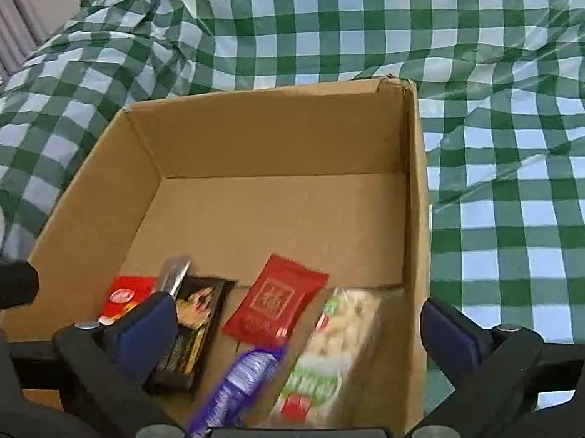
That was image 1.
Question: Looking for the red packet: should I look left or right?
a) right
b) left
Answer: b) left

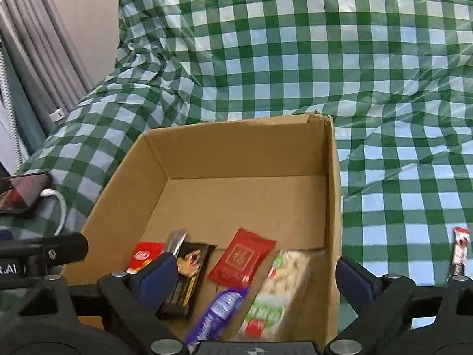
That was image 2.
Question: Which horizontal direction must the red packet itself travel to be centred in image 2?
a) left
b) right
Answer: b) right

